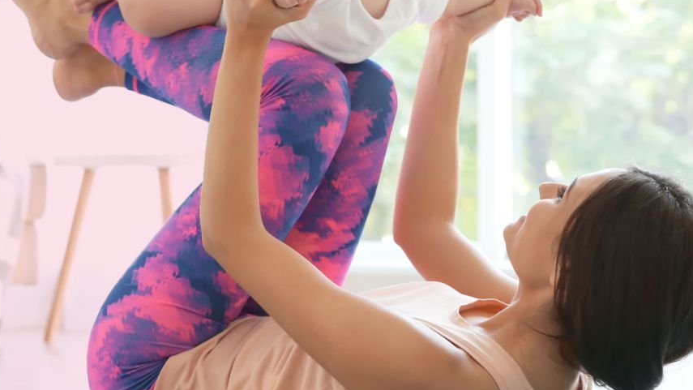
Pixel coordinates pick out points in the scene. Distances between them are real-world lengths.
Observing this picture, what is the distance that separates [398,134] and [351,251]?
273 centimetres

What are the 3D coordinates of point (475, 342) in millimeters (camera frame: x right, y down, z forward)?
(129, 147, 1257)

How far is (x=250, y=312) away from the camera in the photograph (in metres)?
1.51

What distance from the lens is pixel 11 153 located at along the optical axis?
3030 millimetres

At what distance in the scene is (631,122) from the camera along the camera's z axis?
158 inches

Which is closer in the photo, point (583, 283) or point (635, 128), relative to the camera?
point (583, 283)

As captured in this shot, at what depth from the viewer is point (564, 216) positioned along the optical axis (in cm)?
128

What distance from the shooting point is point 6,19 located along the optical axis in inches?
80.2

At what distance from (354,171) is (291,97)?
182 millimetres

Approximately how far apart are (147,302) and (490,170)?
9.04ft

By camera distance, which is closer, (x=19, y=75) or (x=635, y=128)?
(x=19, y=75)

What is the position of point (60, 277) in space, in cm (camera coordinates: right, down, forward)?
(-62, 18, 270)

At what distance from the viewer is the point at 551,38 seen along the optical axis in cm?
410

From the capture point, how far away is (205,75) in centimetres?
153

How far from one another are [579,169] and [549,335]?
111 inches

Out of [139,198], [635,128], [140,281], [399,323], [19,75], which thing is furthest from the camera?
[635,128]

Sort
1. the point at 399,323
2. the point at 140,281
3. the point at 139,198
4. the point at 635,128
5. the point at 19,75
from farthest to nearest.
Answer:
the point at 635,128 → the point at 139,198 → the point at 19,75 → the point at 140,281 → the point at 399,323

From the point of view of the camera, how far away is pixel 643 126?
400 cm

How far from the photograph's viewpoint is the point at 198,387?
1405 mm

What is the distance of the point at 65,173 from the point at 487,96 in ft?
5.94

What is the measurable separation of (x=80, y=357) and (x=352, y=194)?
1562mm

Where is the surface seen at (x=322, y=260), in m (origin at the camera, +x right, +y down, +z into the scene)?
(-0.03, 0.08, 1.59)

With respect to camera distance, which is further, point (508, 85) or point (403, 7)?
point (508, 85)
